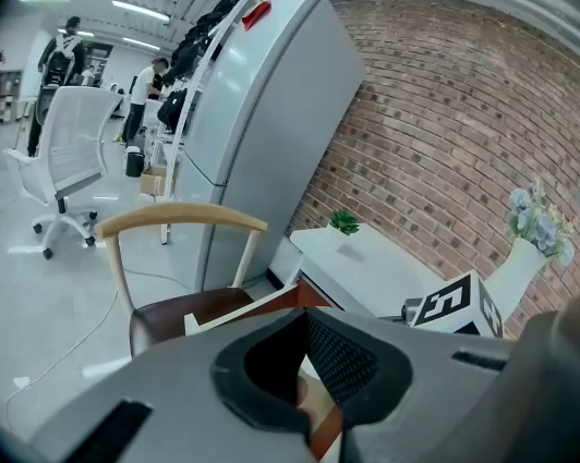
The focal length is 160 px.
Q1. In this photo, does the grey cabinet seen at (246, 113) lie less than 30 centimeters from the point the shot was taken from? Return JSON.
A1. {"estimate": false}

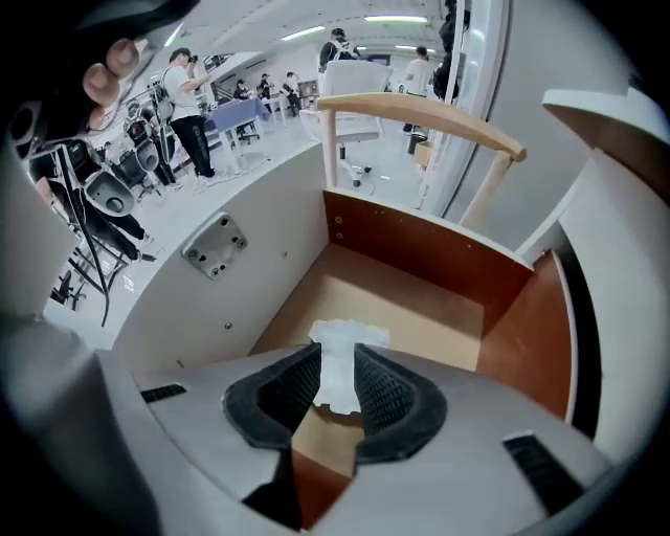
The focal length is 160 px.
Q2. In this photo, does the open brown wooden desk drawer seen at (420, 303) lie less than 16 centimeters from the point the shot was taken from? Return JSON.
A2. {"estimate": false}

